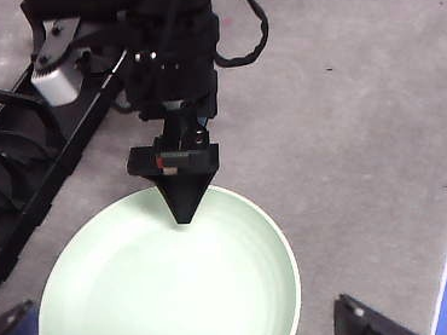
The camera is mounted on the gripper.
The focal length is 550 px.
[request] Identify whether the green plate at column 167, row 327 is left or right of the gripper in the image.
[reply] Left
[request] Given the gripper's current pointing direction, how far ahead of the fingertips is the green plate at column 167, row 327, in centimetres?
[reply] About 24.5 centimetres
